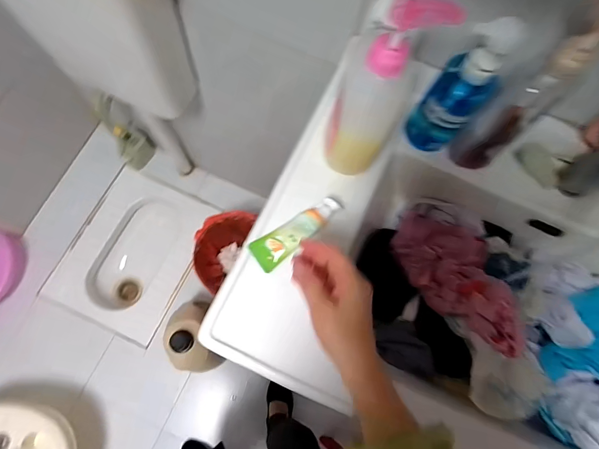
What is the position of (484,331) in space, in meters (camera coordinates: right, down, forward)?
(0.238, 0.138, 0.444)

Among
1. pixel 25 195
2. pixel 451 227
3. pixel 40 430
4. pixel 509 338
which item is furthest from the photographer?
pixel 25 195

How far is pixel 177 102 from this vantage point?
0.847 m

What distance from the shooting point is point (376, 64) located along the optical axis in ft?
1.066

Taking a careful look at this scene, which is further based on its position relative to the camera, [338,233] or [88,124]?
[88,124]

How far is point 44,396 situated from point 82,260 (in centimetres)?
47.8

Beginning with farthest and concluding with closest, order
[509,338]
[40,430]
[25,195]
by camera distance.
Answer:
[25,195], [40,430], [509,338]

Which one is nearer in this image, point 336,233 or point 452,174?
point 336,233

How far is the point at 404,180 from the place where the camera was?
581 millimetres

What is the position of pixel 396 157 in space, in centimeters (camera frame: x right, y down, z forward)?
(14.3, -9.8, 52.0)

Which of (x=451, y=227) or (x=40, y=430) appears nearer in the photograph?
(x=451, y=227)

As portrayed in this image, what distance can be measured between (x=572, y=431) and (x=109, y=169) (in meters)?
1.478

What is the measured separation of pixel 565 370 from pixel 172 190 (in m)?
1.333

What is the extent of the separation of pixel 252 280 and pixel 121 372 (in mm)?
1042

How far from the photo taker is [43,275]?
1.249 metres

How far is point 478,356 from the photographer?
1.446ft

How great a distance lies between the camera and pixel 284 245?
439mm

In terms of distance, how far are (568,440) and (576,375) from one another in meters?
0.099

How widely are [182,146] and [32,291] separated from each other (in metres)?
0.781

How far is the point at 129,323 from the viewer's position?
1253 millimetres

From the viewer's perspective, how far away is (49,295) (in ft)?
4.120

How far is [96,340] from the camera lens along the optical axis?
4.245 feet

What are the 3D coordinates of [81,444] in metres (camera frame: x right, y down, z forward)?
(-0.720, 0.726, 1.092)
